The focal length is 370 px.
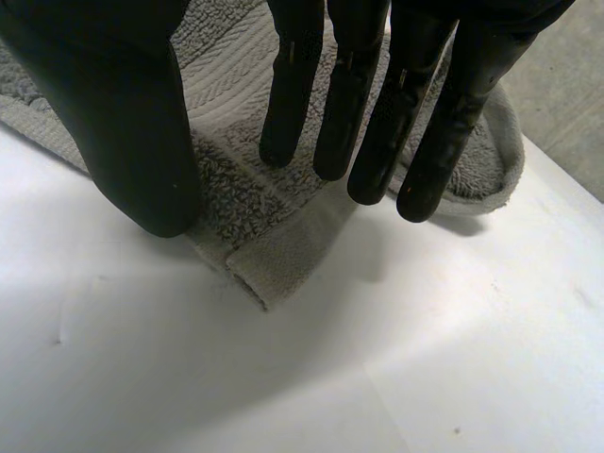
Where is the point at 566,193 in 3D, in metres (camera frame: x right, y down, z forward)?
(0.334, -0.037, 0.459)

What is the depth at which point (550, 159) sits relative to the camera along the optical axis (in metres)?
0.536

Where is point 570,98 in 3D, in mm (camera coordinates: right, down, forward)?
(385, -177, 522)

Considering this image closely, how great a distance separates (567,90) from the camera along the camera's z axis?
0.523 m

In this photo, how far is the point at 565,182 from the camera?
491 millimetres

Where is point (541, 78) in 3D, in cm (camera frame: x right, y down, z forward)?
(36.2, -21.6, 54.9)

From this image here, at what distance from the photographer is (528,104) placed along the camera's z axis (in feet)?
1.845

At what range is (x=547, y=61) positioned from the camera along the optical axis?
0.542 meters

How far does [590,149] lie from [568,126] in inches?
1.72

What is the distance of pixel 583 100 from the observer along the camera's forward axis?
0.510m

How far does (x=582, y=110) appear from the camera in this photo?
0.512 meters

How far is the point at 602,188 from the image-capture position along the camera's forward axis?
49.6 cm

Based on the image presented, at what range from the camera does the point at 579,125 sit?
20.25 inches
